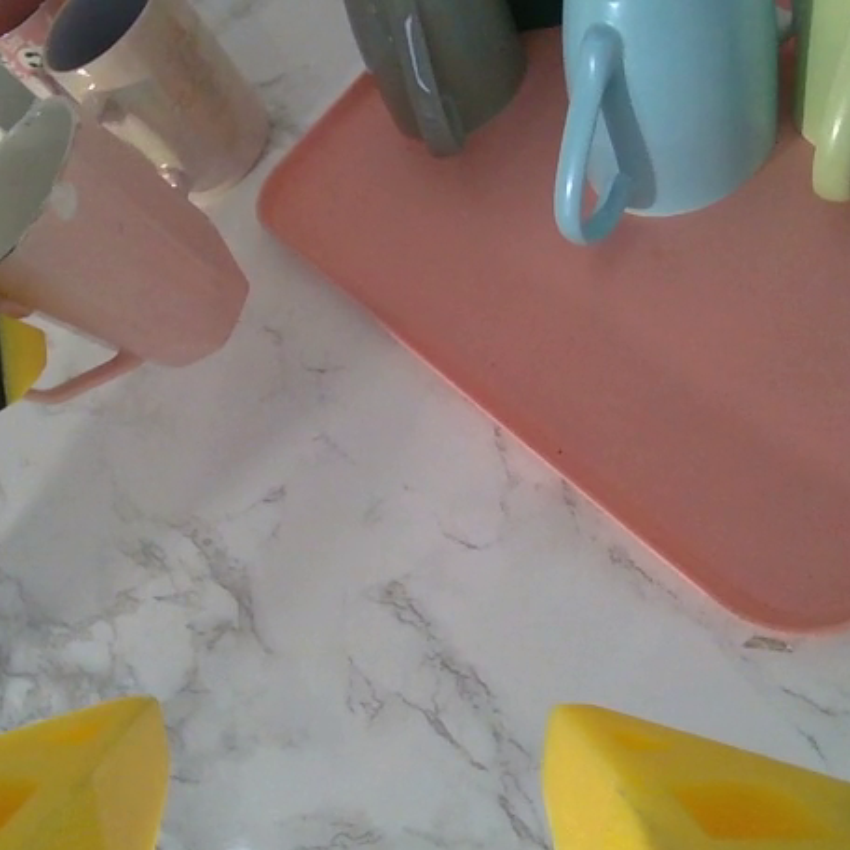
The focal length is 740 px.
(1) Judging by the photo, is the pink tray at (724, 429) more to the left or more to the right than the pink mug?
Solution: right
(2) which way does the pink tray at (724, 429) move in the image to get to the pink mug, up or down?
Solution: up
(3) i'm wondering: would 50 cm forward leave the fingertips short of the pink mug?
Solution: No.
